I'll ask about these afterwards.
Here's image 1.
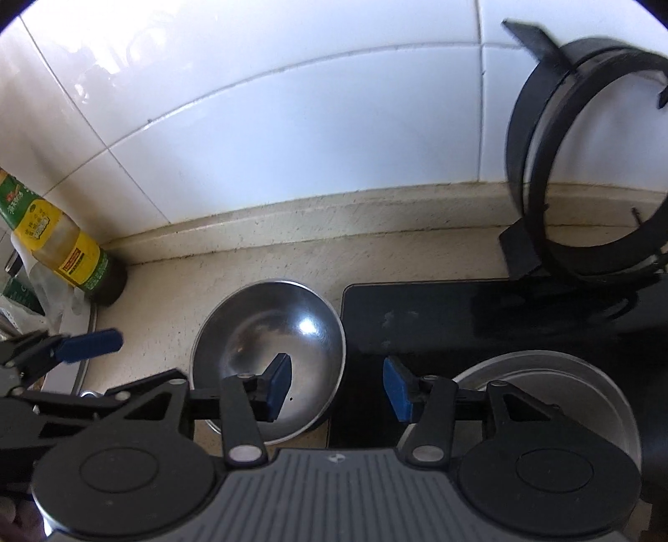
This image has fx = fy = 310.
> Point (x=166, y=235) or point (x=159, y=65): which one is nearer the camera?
point (x=159, y=65)
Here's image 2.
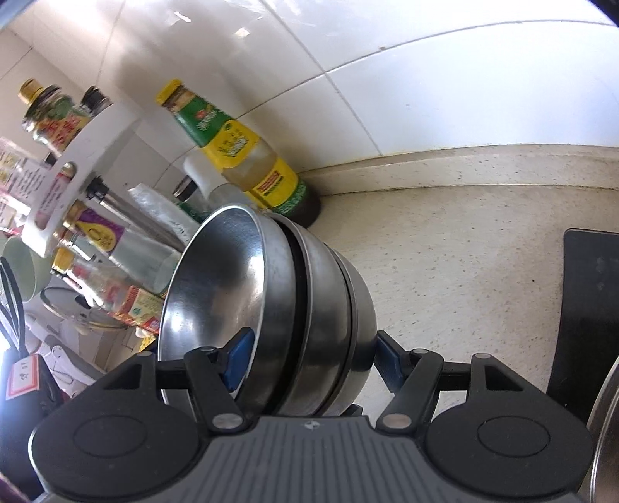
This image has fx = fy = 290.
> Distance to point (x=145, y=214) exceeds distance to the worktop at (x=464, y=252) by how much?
133 mm
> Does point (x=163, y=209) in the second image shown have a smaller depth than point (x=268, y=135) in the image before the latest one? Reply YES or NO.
NO
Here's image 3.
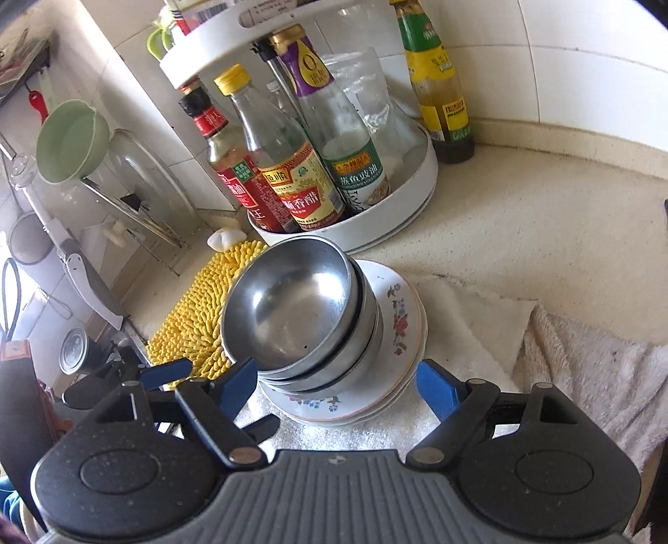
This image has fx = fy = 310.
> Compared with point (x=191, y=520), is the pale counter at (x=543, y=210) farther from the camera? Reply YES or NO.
YES
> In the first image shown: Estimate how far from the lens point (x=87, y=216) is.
305 mm
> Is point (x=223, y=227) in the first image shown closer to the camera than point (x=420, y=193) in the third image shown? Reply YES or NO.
YES
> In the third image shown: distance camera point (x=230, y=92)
240 mm
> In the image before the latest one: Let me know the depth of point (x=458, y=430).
49 mm
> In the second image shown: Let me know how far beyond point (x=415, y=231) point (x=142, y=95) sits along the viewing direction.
59 mm
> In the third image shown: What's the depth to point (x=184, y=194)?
466 mm
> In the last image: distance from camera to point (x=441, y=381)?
102 mm
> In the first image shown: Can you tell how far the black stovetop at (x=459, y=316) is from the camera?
223 mm
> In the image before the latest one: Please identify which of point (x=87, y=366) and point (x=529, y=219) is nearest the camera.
point (x=529, y=219)
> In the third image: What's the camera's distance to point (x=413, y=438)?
230 mm
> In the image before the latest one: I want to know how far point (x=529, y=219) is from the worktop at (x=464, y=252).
76 mm
